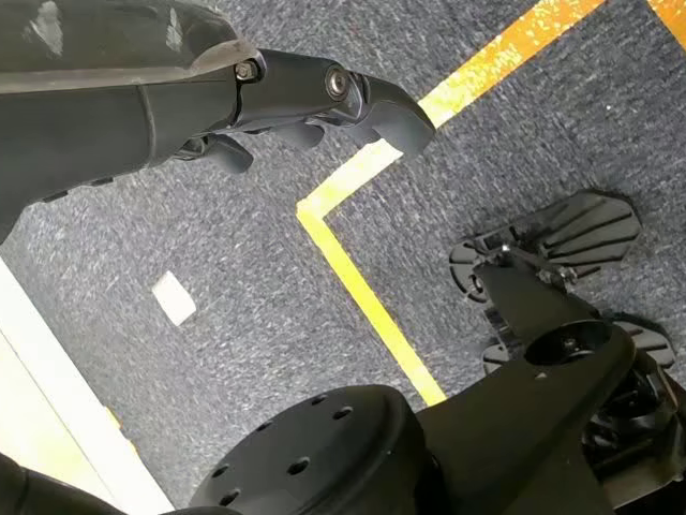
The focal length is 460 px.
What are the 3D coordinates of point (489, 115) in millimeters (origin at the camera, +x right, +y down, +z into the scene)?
(167, -164, 549)

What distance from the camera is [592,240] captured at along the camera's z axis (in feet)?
1.758

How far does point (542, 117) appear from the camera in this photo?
52.5 centimetres

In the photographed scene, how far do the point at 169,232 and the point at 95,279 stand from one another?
1.184 ft

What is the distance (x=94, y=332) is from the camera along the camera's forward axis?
1224 mm

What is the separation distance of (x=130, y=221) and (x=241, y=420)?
51.2cm

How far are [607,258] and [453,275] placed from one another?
180 millimetres

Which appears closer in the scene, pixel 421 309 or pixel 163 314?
pixel 421 309

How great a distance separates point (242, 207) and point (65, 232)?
0.602 metres

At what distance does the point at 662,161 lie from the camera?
1.606ft

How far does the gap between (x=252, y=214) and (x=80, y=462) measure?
3.590 feet

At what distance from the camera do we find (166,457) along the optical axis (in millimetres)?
1327

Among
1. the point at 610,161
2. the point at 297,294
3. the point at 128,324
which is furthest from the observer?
the point at 128,324

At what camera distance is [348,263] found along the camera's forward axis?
72.6 cm

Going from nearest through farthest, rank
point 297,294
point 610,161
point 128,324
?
point 610,161 < point 297,294 < point 128,324

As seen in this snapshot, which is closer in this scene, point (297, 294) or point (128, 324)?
point (297, 294)

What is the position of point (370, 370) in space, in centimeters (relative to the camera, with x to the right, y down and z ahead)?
(4.4, 19.3, 79.2)

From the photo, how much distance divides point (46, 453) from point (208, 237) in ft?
3.163

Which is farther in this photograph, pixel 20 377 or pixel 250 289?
pixel 20 377

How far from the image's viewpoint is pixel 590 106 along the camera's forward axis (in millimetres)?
500

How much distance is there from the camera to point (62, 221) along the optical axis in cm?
108.3

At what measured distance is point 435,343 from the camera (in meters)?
0.709

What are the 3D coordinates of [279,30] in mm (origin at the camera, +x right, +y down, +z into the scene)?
(-89, -314, 634)
